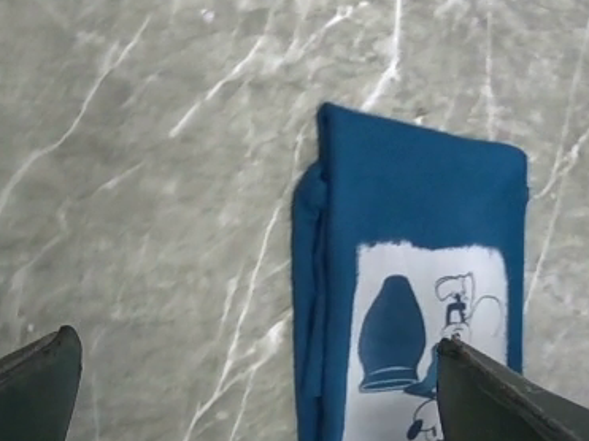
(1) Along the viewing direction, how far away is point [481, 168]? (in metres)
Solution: 0.468 metres
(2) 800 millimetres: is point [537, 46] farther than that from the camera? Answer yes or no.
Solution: no
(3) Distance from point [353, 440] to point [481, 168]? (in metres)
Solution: 0.220 metres
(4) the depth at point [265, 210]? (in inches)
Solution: 14.1 inches
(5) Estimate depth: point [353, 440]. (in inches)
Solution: 15.2 inches
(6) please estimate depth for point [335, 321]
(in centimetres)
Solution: 37.0 centimetres
